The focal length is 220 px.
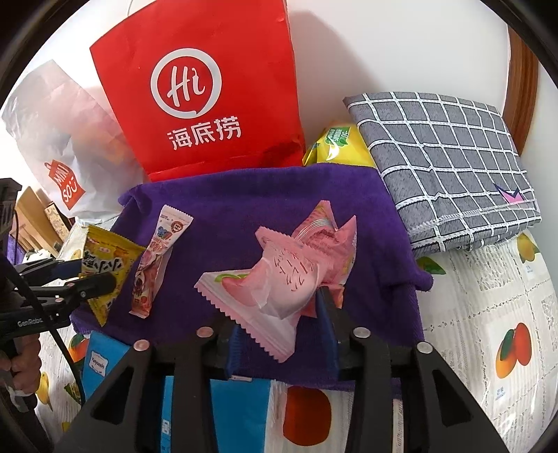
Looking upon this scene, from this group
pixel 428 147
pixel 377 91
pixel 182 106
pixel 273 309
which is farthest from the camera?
pixel 377 91

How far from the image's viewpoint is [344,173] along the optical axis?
0.22 m

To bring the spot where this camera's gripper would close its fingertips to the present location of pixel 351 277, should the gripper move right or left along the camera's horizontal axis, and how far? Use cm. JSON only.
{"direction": "right", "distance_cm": 5.7}

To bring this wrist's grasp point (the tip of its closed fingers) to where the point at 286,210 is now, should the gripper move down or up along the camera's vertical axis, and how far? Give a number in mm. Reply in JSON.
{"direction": "up", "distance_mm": 65}

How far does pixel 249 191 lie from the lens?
0.817 feet

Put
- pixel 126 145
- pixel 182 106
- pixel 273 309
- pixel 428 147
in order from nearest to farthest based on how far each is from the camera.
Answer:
pixel 273 309 < pixel 182 106 < pixel 428 147 < pixel 126 145

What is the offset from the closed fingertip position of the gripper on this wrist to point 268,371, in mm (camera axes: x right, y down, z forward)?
(-12, 62, 5)

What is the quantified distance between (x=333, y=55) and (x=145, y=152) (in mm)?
301

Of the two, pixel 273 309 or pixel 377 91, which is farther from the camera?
pixel 377 91

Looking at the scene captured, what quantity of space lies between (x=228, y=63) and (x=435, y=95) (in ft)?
0.97

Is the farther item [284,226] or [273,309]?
[284,226]

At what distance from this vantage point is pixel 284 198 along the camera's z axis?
243mm

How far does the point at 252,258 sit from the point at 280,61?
19.3 cm

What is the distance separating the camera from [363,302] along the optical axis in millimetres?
159

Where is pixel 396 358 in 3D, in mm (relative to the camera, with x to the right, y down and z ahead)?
(44, 47, 65)

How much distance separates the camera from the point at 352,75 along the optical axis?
0.810 ft

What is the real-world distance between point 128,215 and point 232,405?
0.27 m

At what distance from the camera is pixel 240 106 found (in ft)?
0.61

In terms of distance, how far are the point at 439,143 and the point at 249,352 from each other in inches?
12.68

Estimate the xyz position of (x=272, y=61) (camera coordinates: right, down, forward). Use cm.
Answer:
(-1.0, -16.4, 15.0)

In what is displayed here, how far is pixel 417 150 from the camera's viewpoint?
0.21 m

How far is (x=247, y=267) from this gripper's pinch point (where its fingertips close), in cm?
7.6

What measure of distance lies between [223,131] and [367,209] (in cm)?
17.3

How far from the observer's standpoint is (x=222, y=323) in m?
0.08

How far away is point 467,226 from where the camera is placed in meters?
0.16

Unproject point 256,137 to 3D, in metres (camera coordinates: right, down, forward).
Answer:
(-0.029, -0.110, 0.217)

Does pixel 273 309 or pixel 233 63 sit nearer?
pixel 273 309
